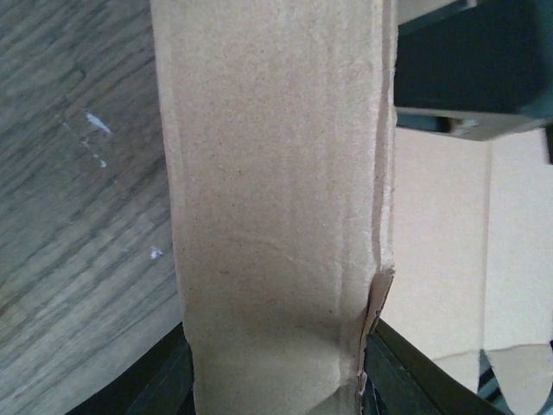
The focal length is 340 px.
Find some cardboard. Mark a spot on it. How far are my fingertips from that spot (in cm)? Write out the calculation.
Where the fingertips would meet: pixel (282, 333), depth ~ 9.5 cm
Cardboard: pixel (275, 88), depth ~ 6.5 cm
Forward = object depth - fingertip depth = 6.5 - 9.5 = -3.0 cm
Right of the fingertips ~ -0.2 cm
Down from the fingertips ~ -5.8 cm
Distance = sqrt(forward**2 + right**2 + down**2) = sqrt((-3.0)**2 + (-0.2)**2 + (-5.8)**2) = 6.5 cm
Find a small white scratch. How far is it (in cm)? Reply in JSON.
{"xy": [91, 117], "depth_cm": 14.6}
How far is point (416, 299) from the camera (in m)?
0.203
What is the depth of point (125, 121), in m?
0.149
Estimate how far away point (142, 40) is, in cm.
14.4
